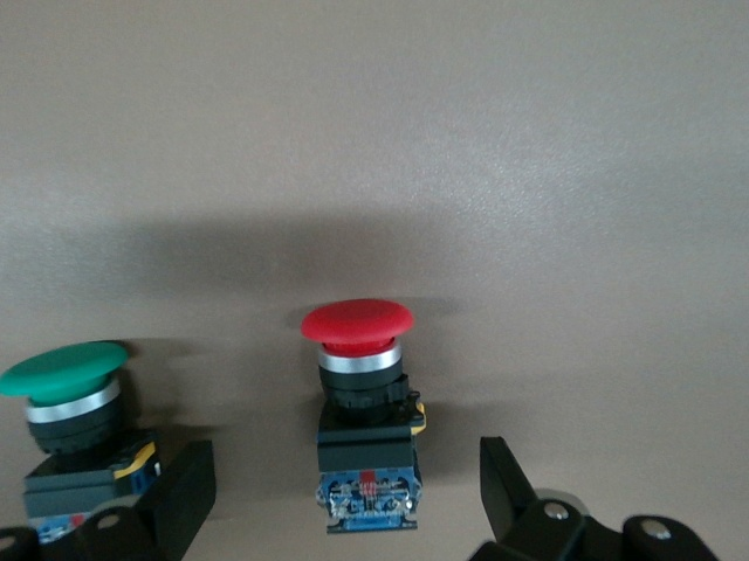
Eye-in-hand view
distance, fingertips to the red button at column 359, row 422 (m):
0.012
